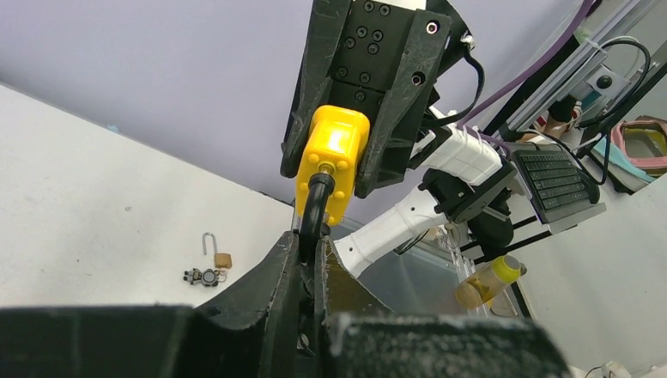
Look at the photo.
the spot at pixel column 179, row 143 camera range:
85 cm
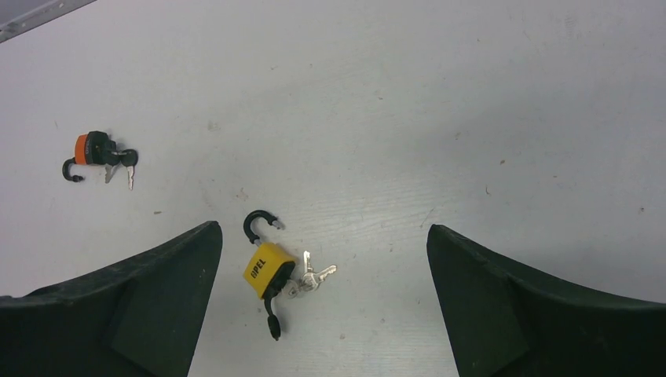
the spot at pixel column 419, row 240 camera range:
32 cm
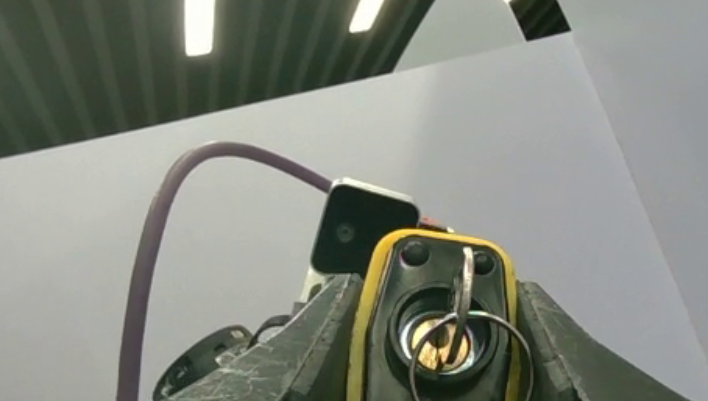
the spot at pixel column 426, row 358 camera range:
12 cm
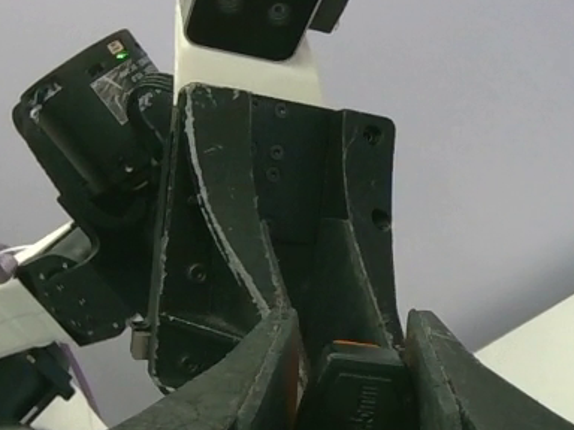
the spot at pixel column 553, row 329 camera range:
82 cm
